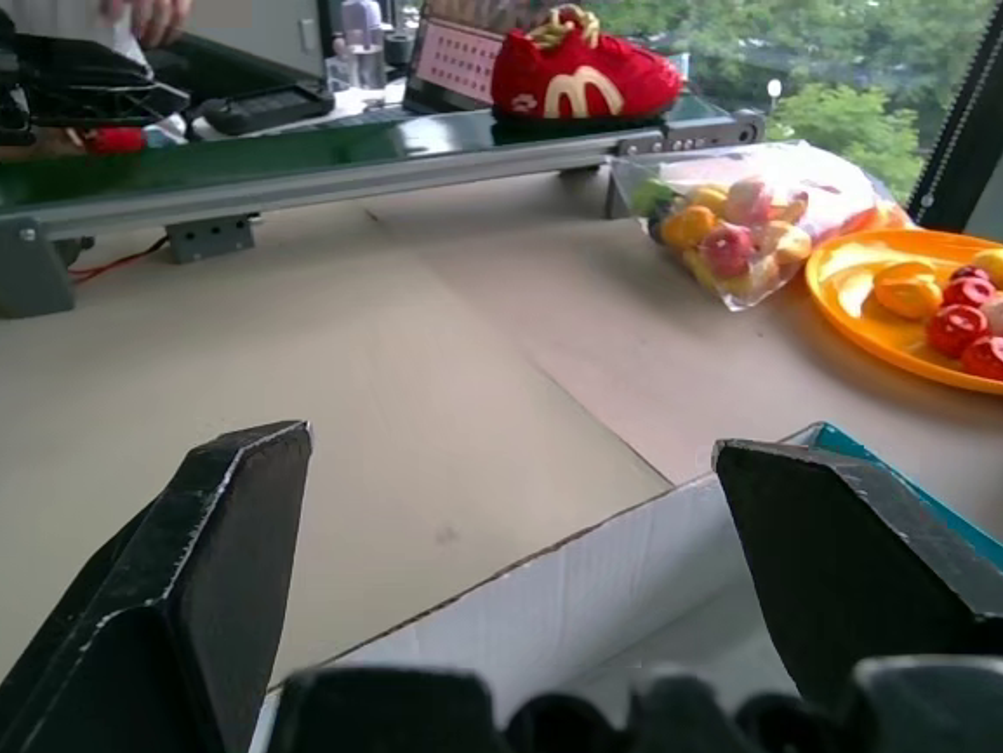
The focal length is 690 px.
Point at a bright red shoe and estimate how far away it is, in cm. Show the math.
Position in the image: (562, 70)
Edge pixels: (496, 61), (677, 70)
Apparent size = sqrt((677 - 496)^2 + (70 - 61)^2) = 181 px
Real size: about 14.7 cm
Depth = focal length * real size / apparent size = 690 * 14.7 / 181 = 56.0 cm
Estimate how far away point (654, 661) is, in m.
0.25
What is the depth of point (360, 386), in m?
0.41
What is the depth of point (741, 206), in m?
0.48
